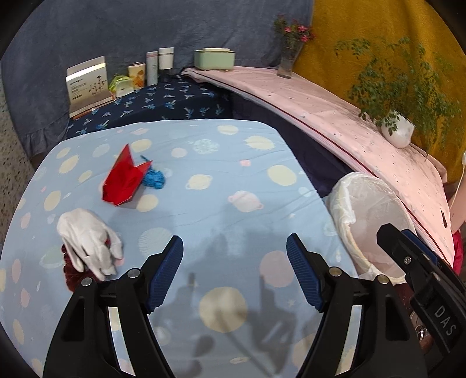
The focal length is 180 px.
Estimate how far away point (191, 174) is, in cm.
29.3
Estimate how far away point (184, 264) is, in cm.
19.0
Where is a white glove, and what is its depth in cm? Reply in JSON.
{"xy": [91, 241], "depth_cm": 15.0}
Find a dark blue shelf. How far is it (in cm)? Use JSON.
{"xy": [162, 98], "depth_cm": 61.7}
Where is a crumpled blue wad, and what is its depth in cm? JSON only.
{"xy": [155, 177], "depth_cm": 25.7}
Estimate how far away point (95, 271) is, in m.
0.133
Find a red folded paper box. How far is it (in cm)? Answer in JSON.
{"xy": [124, 180], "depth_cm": 24.8}
